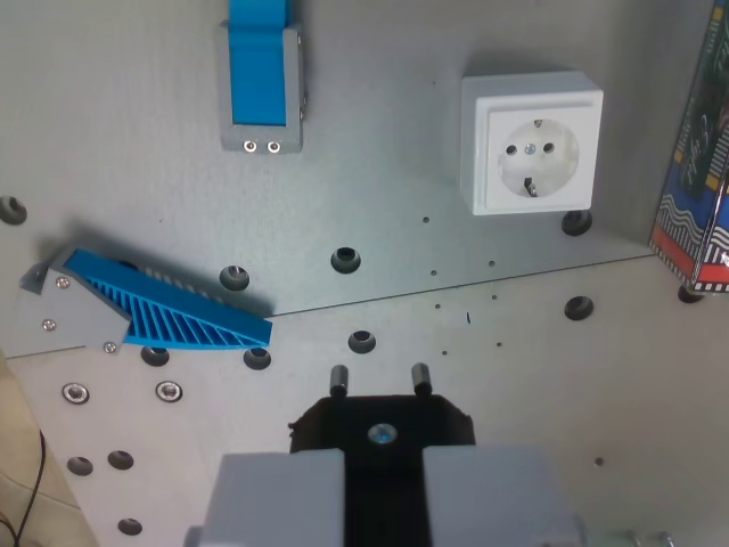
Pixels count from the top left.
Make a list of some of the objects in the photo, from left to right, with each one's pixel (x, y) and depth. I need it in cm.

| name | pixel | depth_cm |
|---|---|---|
| white power socket | [530, 141] | 35.7 |
| colorful patterned box | [690, 231] | 36.9 |

